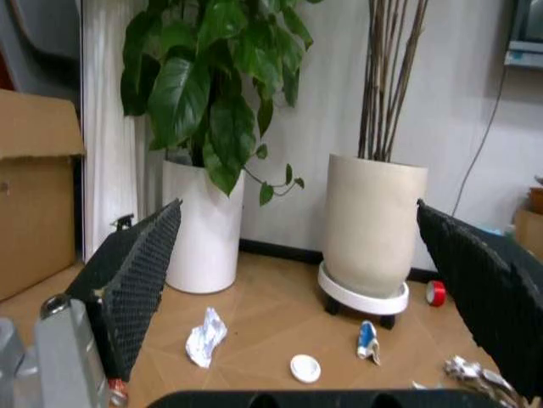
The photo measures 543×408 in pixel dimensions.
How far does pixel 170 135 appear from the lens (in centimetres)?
90.3

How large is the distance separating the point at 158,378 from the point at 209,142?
610 millimetres

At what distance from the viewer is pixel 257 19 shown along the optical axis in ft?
3.084

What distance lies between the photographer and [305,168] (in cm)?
157.7

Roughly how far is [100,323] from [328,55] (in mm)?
1603

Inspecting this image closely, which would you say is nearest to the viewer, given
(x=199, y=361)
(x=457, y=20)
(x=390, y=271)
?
(x=199, y=361)

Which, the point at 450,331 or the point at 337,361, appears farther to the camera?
the point at 450,331

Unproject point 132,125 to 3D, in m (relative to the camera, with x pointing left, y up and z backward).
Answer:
(0.586, 0.259, -1.173)

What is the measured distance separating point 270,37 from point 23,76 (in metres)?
1.104

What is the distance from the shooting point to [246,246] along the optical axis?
5.428ft

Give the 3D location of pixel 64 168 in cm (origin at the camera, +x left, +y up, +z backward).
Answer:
(86.8, 11.8, -115.3)

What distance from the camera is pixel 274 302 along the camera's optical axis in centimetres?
119.8

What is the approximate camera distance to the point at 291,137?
61.55 inches

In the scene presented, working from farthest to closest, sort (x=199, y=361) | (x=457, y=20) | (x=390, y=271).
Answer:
(x=457, y=20) > (x=390, y=271) > (x=199, y=361)

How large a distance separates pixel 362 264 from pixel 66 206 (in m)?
1.261

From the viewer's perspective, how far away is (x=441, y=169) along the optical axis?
1.477 m

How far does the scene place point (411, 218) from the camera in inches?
41.13

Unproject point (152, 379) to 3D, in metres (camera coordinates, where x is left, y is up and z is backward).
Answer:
(0.326, -0.363, -0.759)

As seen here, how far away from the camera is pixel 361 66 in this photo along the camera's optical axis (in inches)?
58.48

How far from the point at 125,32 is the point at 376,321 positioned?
1377mm

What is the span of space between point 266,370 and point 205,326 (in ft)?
0.740

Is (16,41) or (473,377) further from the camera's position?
(16,41)

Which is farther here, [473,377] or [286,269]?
[286,269]
